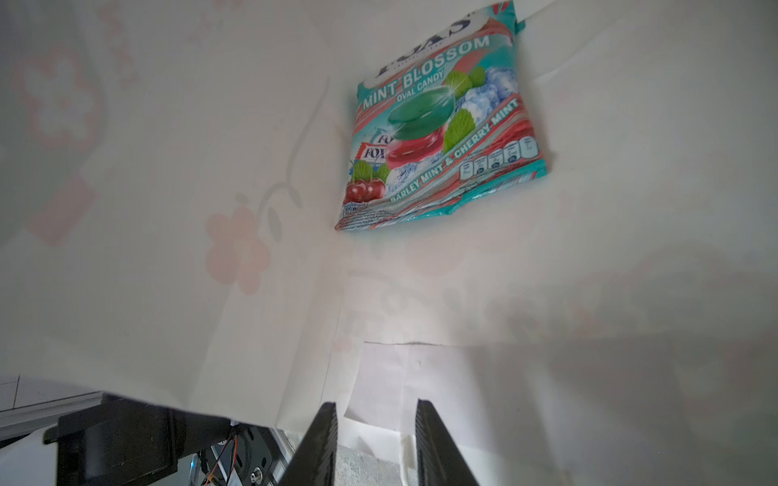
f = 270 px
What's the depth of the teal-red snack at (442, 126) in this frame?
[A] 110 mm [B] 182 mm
[B]
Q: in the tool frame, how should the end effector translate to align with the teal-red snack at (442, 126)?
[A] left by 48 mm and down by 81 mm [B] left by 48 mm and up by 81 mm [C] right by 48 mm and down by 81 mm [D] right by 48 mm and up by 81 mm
[D]
